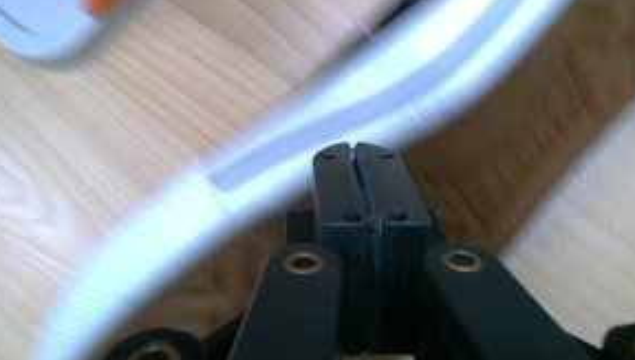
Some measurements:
### Tell me how far into the scene the surface at 12,113 sits, measured from the camera. Round it. Reply in plain English.
Close to 0.19 m.

### How much is the distance from the surface at 629,286 to the surface at 62,210? Round it. Reply in plain English.
Straight line: 0.22 m.

### What's the length of the vector from the surface at 45,343 to the surface at 67,208? Round it. Reply in plain English.
I get 0.05 m.

### Determine the distance from the surface at 133,20 to the surface at 12,113. Round it. Reply in plain English.
Just about 0.06 m.

